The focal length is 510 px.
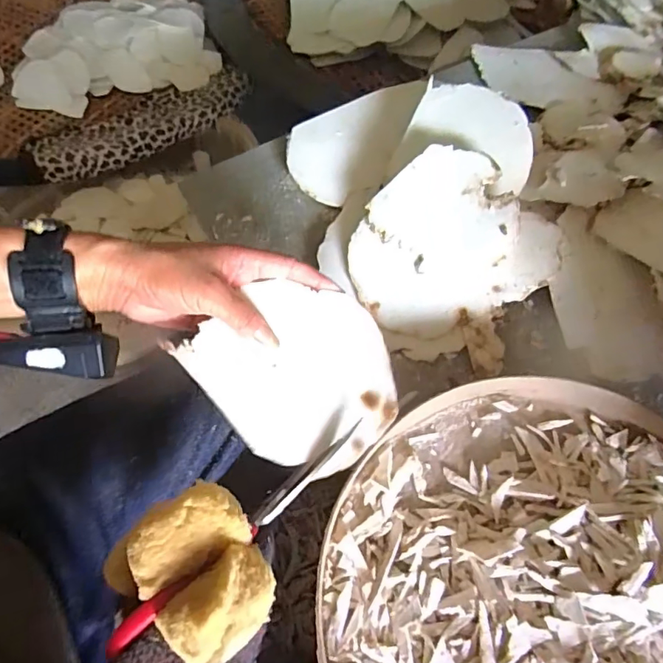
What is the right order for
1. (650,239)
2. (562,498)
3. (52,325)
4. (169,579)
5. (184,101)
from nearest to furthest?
(169,579), (52,325), (562,498), (650,239), (184,101)

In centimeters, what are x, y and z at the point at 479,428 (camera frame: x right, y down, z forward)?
(11.6, 7.6, 39.8)

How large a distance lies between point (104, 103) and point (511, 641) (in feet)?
3.56

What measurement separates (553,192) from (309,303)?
27.0 cm

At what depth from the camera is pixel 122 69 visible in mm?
988

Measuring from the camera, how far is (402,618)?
0.34 meters

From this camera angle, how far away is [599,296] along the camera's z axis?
1.483 ft

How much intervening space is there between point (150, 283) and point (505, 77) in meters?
0.53

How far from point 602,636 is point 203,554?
0.823ft

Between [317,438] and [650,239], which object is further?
[650,239]

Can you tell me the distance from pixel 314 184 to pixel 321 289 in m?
0.19

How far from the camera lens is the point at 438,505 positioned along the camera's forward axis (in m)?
0.37

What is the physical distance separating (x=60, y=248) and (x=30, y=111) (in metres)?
0.88

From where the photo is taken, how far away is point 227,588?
0.776 ft

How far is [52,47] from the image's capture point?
1.00 m

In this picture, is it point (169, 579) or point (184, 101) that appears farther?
point (184, 101)

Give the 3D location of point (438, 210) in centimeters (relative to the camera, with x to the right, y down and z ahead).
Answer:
(9.6, -10.9, 45.4)

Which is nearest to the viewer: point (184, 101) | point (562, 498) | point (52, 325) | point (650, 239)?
point (52, 325)

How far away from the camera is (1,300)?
1.029 ft

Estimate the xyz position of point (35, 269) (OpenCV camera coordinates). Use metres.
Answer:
(-0.177, -0.037, 0.302)

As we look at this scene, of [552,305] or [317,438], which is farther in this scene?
[552,305]

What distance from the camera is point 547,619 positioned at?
1.056 feet

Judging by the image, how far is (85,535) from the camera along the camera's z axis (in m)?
0.38
